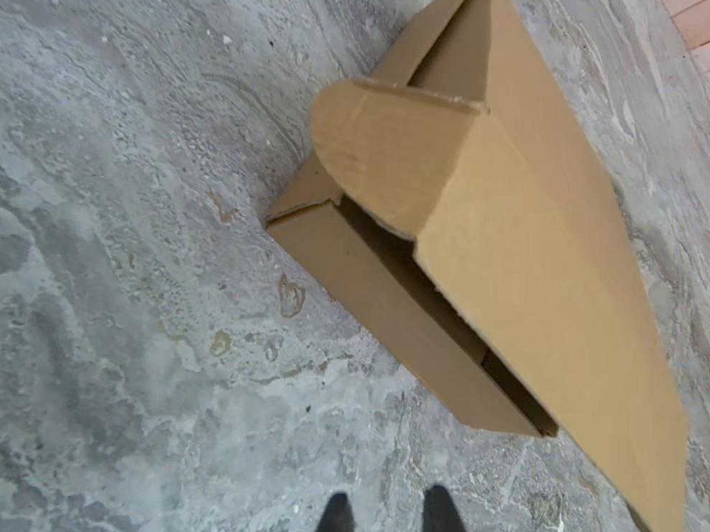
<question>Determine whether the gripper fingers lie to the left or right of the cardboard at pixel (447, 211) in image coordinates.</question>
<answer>Left</answer>
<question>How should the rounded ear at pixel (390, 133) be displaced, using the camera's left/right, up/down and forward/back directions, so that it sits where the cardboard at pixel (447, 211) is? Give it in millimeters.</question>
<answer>Right 13 millimetres / down 18 millimetres / back 11 millimetres</answer>
